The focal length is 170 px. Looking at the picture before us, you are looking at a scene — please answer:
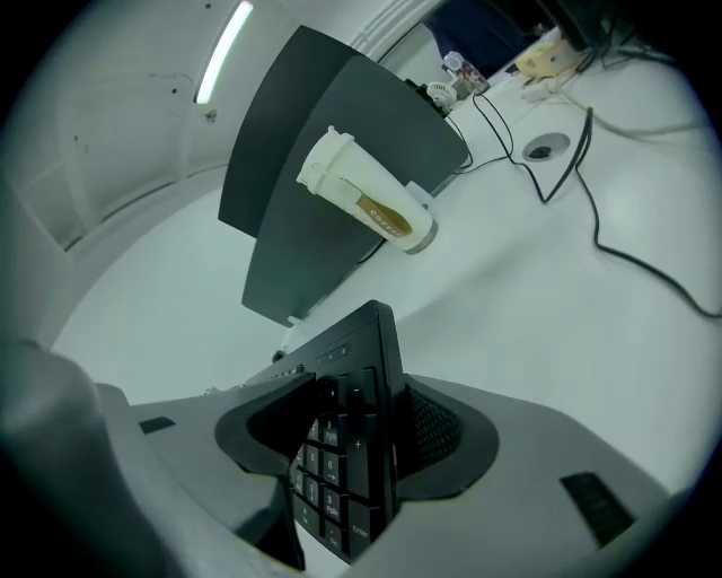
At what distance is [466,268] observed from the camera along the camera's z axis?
6.19 inches

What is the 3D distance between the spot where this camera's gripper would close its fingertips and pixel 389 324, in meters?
0.042

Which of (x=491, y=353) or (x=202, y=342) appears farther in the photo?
(x=202, y=342)

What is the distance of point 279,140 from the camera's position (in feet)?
1.059

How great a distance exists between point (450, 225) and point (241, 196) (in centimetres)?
56.5

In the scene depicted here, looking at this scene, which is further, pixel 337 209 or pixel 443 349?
pixel 337 209

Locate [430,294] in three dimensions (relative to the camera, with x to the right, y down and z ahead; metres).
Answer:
(0.082, 0.007, 0.185)

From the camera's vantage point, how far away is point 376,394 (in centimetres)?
7.8

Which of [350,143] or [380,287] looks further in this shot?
[380,287]

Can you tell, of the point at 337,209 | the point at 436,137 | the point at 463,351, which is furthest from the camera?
the point at 337,209

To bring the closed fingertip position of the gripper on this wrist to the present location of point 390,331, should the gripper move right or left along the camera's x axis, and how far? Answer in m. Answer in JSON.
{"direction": "right", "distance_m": 0.026}

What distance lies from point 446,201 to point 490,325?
0.728ft

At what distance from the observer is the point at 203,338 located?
1.050 metres

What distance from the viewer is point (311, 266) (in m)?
0.437

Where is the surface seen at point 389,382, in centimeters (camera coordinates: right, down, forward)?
(1.6, 4.7, 7.9)

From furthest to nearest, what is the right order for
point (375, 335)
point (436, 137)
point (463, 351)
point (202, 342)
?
point (202, 342) → point (436, 137) → point (463, 351) → point (375, 335)

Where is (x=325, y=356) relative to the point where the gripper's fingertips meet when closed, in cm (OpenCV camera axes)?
(-1.5, -0.6, 0.5)

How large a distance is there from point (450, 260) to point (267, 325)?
1526mm

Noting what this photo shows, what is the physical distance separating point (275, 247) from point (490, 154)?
1.584ft

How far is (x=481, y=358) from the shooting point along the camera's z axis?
0.346 feet

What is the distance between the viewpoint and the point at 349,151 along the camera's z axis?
0.537 feet

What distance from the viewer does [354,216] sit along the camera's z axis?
0.740 feet

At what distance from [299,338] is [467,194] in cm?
60.3

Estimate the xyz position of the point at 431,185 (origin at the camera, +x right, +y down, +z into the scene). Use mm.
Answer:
(130, -181, 261)

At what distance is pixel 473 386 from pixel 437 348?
0.048 metres

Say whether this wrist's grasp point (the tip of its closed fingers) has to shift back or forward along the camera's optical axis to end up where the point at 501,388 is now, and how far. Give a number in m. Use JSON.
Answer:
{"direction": "back", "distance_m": 0.024}

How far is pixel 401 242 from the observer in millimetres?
235
